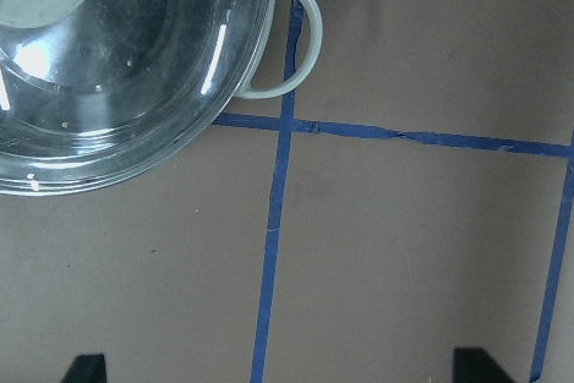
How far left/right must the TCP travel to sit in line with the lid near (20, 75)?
I'd say 14 centimetres to the left.
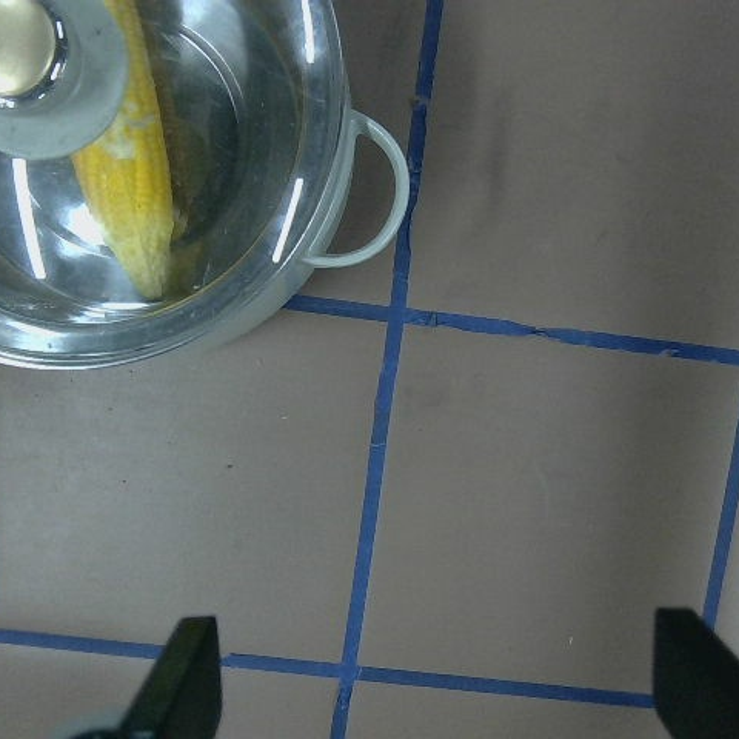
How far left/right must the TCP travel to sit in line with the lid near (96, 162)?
I'd say 15 centimetres to the left.
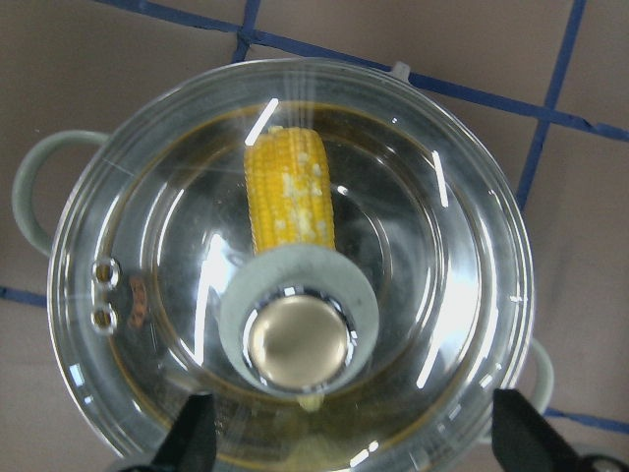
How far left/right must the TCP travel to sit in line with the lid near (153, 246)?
I'd say 11 centimetres to the left.
